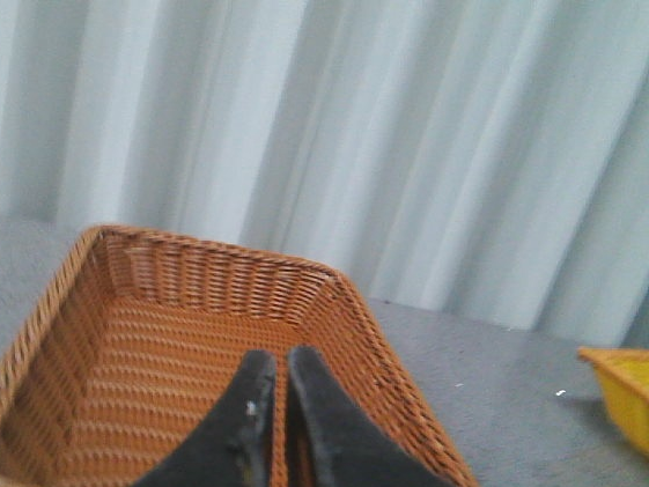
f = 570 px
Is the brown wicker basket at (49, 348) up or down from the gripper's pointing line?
Down.
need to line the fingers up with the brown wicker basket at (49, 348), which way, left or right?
Left.
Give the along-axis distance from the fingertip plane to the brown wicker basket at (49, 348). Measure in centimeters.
19 cm.
